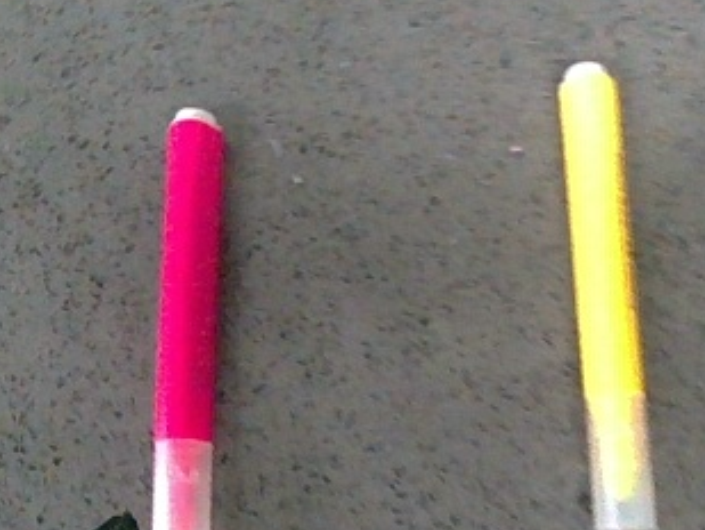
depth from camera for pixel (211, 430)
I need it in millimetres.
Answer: Its depth is about 244 mm.
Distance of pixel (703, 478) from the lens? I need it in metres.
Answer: It's roughly 0.226 m from the lens.
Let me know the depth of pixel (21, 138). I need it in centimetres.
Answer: Its depth is about 28.9 cm.
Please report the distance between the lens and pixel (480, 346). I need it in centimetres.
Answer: 24.6 cm from the camera.
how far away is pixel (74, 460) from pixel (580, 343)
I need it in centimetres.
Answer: 14.3 cm
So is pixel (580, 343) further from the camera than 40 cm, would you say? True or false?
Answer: False
